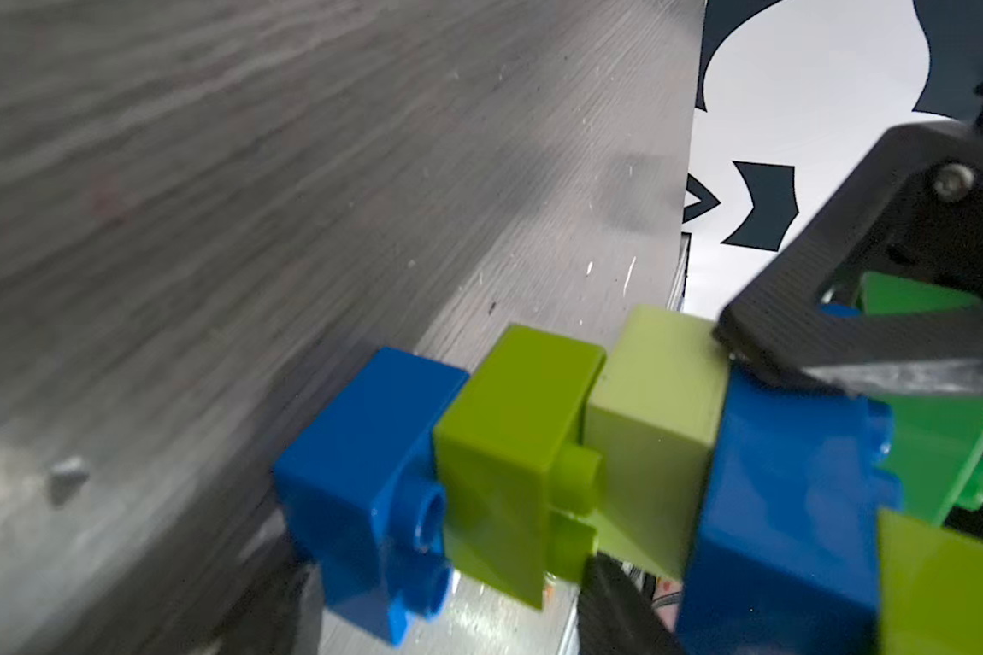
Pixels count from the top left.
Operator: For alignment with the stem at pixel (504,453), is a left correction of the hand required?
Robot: No.
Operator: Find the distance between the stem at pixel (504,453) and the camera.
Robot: Around 78 mm.
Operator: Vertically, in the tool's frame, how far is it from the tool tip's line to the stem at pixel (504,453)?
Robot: Up by 32 mm.
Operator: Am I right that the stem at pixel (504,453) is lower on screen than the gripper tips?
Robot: No.
